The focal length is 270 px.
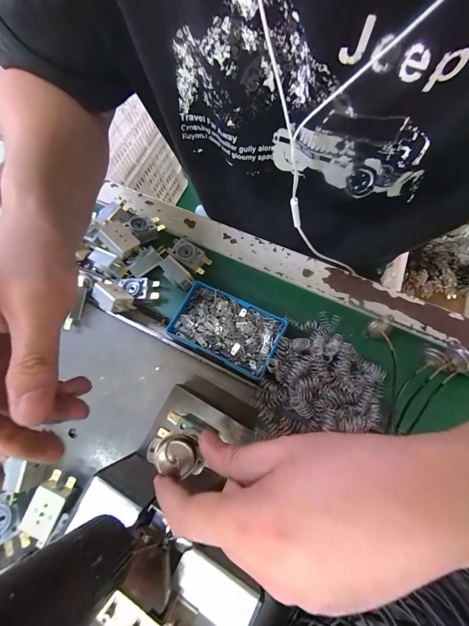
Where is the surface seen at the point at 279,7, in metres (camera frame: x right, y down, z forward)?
(0.026, -0.180, 0.157)

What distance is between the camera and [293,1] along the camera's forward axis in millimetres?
153

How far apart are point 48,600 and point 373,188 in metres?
0.30

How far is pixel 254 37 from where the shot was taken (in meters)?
0.17

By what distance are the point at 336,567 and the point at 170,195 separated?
1.27 metres

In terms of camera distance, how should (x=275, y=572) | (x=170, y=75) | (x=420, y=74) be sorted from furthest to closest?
(x=170, y=75) > (x=420, y=74) > (x=275, y=572)

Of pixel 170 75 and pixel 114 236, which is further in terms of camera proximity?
pixel 114 236

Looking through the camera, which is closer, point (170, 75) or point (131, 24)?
point (131, 24)

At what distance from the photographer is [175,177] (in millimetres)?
1134

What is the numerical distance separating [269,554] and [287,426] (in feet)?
0.43

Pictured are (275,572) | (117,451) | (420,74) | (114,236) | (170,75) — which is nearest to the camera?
(275,572)

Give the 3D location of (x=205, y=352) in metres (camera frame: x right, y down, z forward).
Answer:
(-0.032, 0.043, 0.287)

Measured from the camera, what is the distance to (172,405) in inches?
9.37

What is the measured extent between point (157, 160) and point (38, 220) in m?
1.01

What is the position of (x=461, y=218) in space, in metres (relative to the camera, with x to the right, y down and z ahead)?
(0.179, -0.075, 0.210)

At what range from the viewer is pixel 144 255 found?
316 millimetres

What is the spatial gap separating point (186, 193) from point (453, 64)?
122.4 centimetres

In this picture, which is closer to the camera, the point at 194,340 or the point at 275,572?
the point at 275,572

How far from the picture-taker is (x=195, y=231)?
0.35 meters

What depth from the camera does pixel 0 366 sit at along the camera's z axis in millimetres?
152

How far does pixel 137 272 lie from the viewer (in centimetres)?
32.0

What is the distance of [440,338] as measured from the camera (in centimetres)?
28.1

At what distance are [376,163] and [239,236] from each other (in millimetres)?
169
